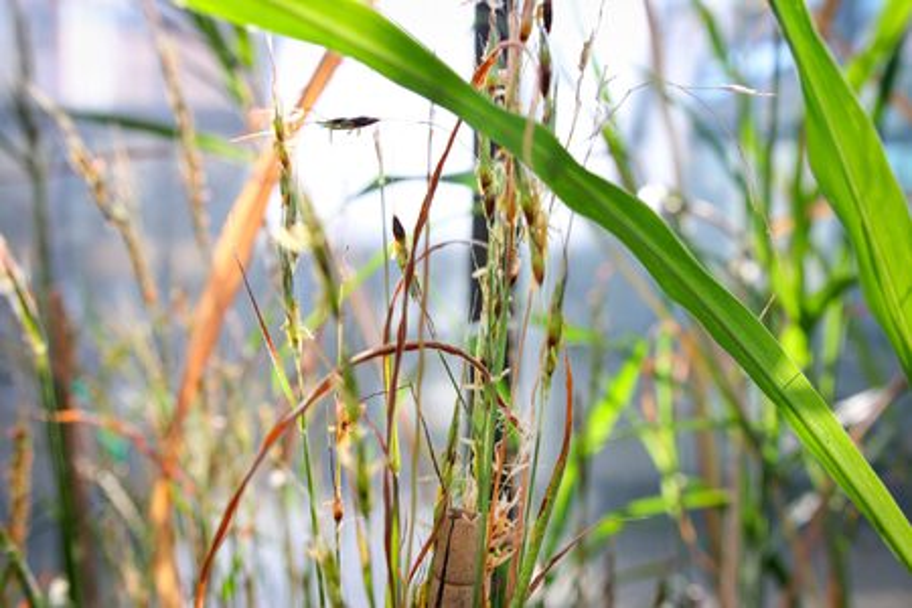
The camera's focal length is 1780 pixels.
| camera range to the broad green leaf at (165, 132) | 93.7 centimeters |
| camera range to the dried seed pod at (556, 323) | 60.7 centimeters |
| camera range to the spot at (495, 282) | 61.6 centimeters |
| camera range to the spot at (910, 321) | 67.2 centimeters |
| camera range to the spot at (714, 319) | 62.6 centimeters |
